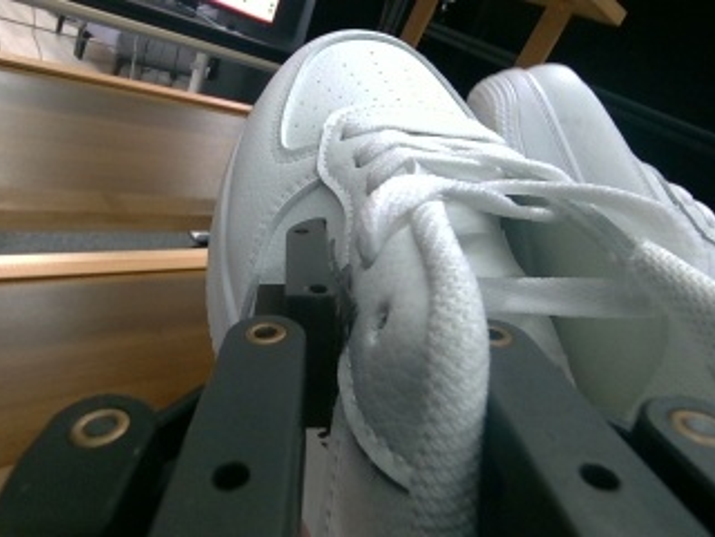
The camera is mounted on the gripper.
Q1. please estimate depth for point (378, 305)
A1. roughly 9 cm

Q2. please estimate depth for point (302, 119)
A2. roughly 14 cm

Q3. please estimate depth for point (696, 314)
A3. roughly 9 cm

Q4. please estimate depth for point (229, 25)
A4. roughly 161 cm

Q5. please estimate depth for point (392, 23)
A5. roughly 146 cm

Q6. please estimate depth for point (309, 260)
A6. roughly 9 cm

